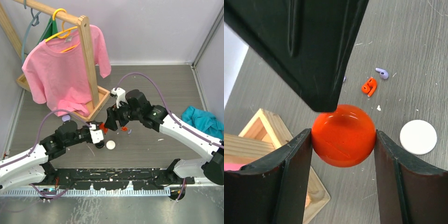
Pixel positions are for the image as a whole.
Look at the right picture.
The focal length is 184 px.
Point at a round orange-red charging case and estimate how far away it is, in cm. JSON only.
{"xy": [343, 135], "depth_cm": 12.7}
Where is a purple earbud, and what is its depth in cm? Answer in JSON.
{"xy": [381, 73], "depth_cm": 31.9}
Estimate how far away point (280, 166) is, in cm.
7.6
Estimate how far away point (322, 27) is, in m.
0.071
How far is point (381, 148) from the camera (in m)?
0.113
